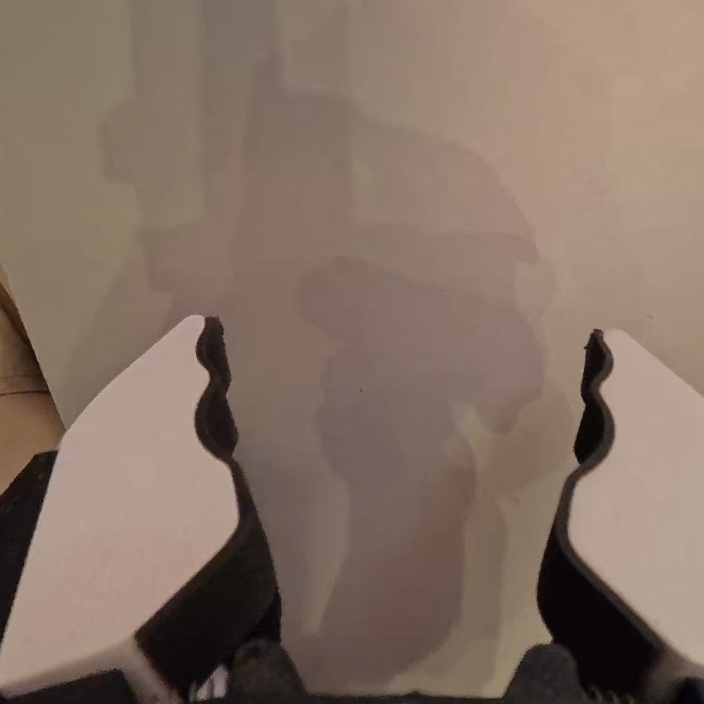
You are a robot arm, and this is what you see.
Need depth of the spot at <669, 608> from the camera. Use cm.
6.1 cm
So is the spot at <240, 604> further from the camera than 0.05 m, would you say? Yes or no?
yes
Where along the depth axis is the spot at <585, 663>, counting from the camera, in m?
0.068 m
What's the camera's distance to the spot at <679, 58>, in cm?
17.2 cm
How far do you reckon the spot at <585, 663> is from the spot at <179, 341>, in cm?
9.1 cm
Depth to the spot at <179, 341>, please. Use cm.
11.6 cm
